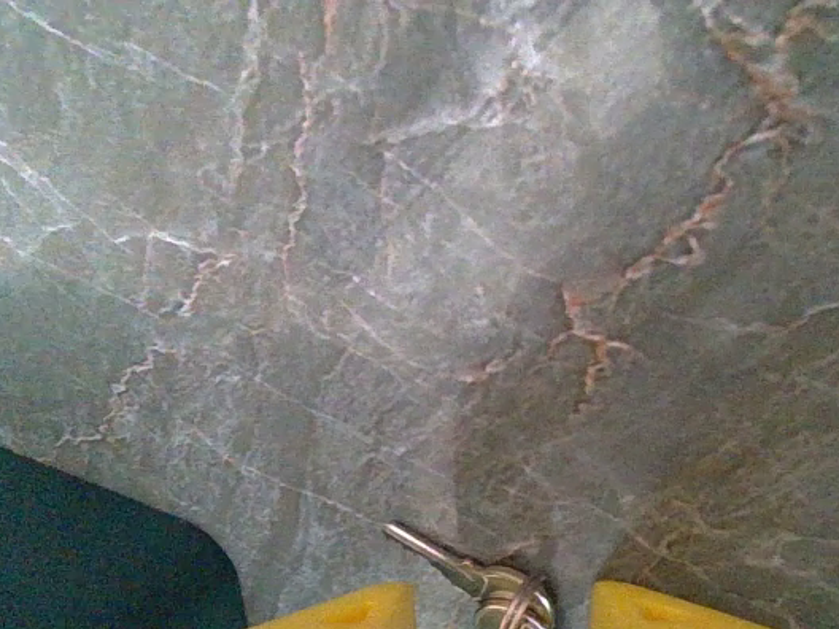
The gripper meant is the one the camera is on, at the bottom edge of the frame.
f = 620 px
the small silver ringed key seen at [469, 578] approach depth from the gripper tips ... 5mm
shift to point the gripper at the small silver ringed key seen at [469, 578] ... Left: 6mm, then up: 1mm
